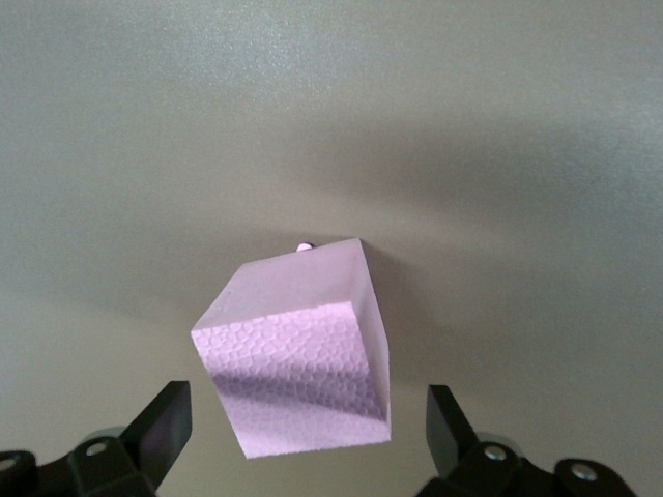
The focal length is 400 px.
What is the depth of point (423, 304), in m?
0.194
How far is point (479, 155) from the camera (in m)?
0.167
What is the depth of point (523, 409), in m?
0.209
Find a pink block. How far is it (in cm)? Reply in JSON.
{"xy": [291, 339], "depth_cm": 13.6}
